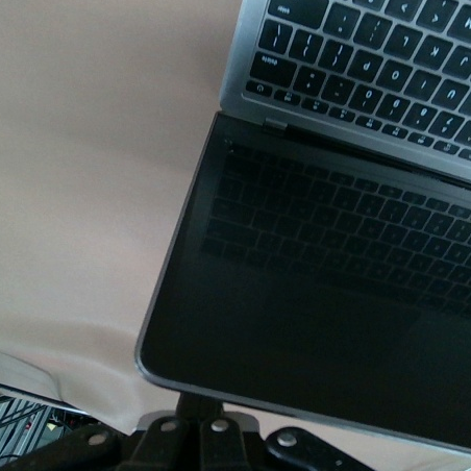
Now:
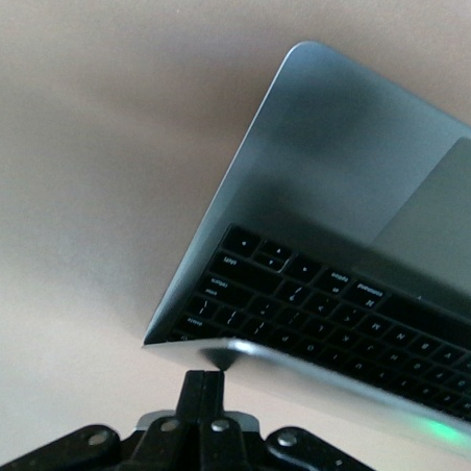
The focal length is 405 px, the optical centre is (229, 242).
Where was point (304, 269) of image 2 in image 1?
out of view
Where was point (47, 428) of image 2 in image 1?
[136, 252]
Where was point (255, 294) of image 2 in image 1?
[330, 2]
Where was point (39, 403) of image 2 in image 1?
[126, 218]
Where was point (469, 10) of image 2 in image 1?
out of view
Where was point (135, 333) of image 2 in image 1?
[210, 98]
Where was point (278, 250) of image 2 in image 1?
out of view
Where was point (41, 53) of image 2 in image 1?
out of view
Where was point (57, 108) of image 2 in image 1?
out of view
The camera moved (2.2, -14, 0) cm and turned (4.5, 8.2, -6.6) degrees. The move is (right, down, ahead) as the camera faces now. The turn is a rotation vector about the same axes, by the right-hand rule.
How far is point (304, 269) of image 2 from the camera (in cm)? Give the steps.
In image 1: out of view, so can't triangulate
Estimated depth: about 22.4 cm
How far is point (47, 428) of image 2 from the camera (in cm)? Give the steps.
In image 1: (136, 252)
Lens distortion: small
Corrected for the turn = (136, 252) rotated by (-4.5, -8.2, 6.6) degrees = (70, 270)
Disparity in y = 270 - 428 = -158 px
Pixels from centre = 270 - 242 = 28 px
Depth = (focal length * move down - pixels from centre * move ahead) / disparity = (405 * (-14) - 28 * 0) / (-158) = (-5670 - 0) / (-158) = -5670 / (-158) = 35.9 cm
